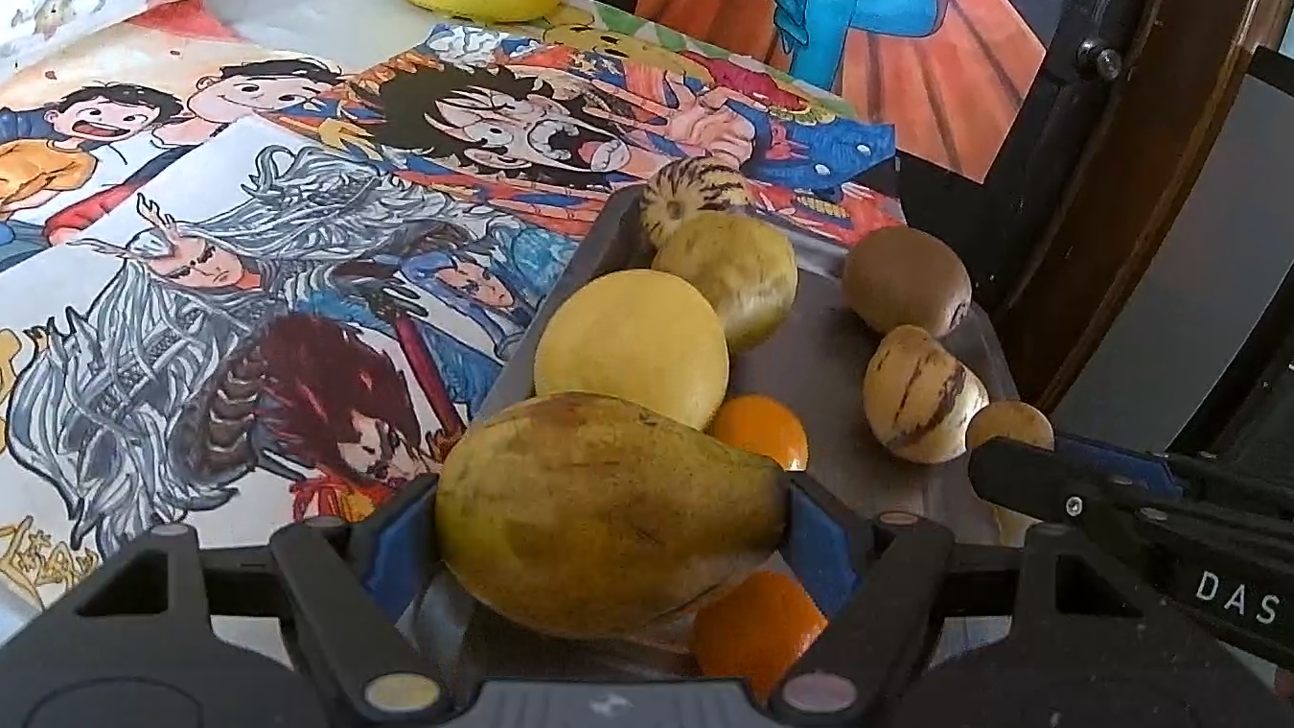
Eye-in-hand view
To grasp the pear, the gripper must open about 2 inches.
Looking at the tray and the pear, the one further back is the tray.
